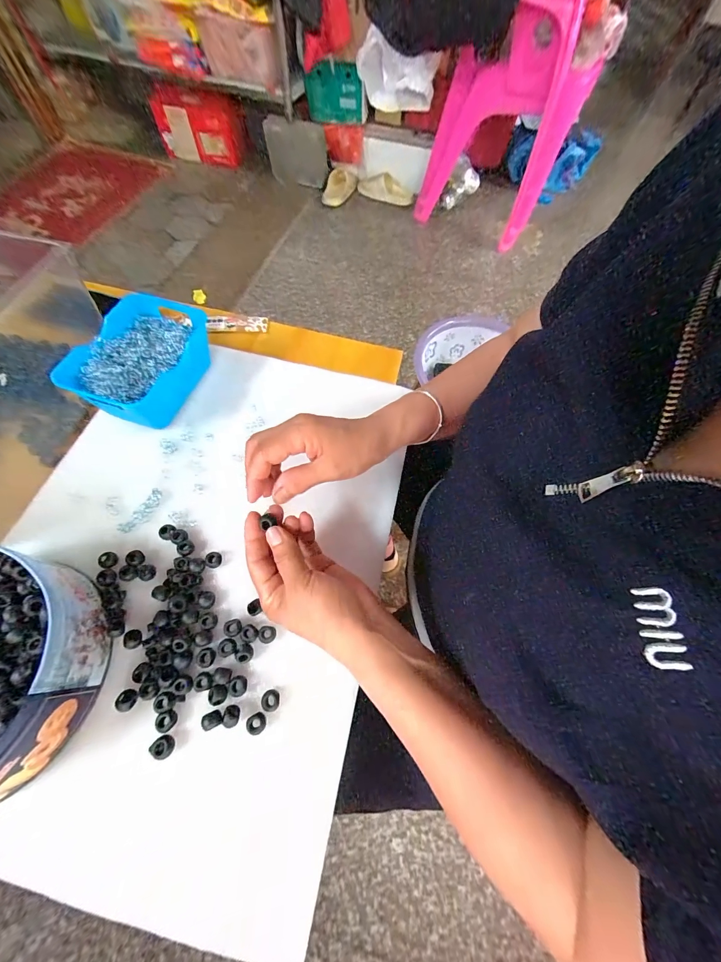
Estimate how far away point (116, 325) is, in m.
0.360
